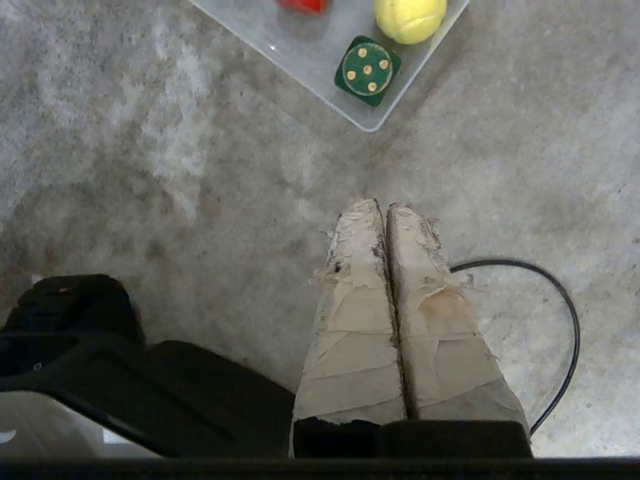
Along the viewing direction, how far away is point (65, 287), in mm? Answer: The depth of point (65, 287) is 450 mm.
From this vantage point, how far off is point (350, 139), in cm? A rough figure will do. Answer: Seen from the camera, point (350, 139) lies at a depth of 45 cm.
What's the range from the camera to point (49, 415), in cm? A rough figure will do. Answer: Seen from the camera, point (49, 415) lies at a depth of 28 cm.
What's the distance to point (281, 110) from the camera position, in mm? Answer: The camera is separated from point (281, 110) by 454 mm.
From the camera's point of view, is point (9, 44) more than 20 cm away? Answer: Yes
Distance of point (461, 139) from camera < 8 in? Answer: No
